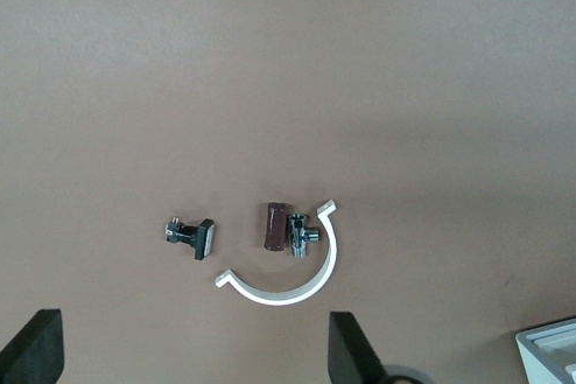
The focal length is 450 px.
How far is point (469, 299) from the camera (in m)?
0.631
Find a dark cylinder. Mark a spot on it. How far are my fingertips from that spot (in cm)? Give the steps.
Where the fingertips would meet: pixel (195, 337), depth ≈ 16.4 cm
Dark cylinder: pixel (275, 234), depth ≈ 60.8 cm
Forward = object depth − fingertip depth = 60.8 − 16.4 = 44.4 cm
Right of the fingertips ≈ 8.0 cm
Down from the fingertips ≈ 2.9 cm
Straight-line distance = √(forward² + right² + down²) = √(44.4² + 8.0² + 2.9²) = 45.2 cm
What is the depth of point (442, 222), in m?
0.611
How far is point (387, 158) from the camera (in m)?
0.599
